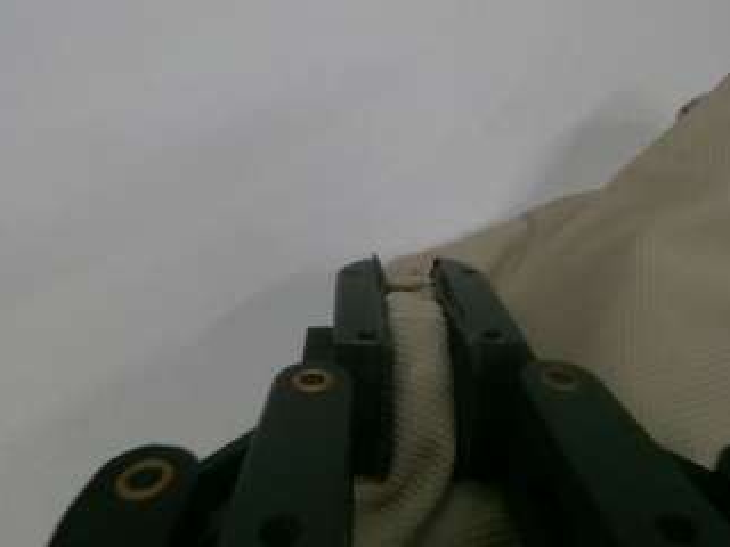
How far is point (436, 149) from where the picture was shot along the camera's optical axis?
0.143 meters

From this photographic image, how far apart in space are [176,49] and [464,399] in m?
0.140

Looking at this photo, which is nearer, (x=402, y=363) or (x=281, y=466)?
(x=281, y=466)

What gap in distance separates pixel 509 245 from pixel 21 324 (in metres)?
0.113

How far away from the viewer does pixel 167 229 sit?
125 millimetres

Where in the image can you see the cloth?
(694, 308)

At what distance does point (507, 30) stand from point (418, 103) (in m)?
0.048

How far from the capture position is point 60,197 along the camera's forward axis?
12.7 centimetres

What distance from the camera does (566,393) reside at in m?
0.070

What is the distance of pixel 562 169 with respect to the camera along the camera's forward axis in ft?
0.468

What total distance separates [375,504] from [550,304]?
0.160ft

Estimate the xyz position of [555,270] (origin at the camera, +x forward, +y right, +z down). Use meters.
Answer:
(0.098, 0.037, -0.001)

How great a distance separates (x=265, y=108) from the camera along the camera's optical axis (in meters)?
0.146

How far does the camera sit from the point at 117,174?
13.2 centimetres

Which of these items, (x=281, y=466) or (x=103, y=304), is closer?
(x=281, y=466)

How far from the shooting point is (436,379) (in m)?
0.089

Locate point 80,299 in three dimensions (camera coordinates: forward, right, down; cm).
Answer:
(11.5, -6.8, 0.6)

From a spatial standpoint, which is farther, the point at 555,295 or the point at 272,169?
the point at 272,169
